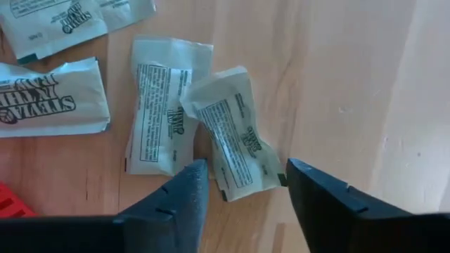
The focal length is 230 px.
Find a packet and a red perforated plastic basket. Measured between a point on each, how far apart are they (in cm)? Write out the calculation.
Packet: at (216, 100), depth ≈ 10.1 cm
Red perforated plastic basket: at (15, 209), depth ≈ 9.9 cm
Difference across the image ≈ 10.0 cm
Depth difference = 10.1 − 9.9 = 0.2 cm
Distance = √(difference across the image² + depth difference²) = √(10.0² + 0.2²) = 10.0 cm
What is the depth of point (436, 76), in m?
0.111
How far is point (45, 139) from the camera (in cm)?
10.0
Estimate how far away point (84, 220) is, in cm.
3.5
